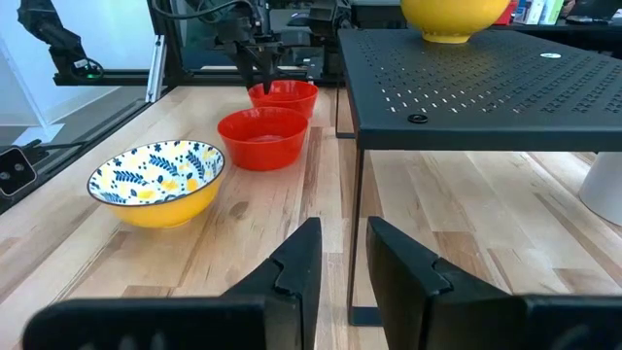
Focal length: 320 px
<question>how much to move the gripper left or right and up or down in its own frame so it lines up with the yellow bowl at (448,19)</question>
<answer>Right 12.1 cm / up 9.2 cm.</answer>
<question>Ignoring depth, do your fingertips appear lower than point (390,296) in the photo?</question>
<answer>No.</answer>
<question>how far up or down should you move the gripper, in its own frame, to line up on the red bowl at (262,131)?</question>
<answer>Down 4.7 cm.</answer>
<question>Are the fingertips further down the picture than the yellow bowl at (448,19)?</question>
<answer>Yes.</answer>
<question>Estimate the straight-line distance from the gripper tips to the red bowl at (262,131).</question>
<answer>37.9 cm.</answer>
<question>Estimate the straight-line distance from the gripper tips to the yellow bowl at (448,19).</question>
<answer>29.3 cm.</answer>
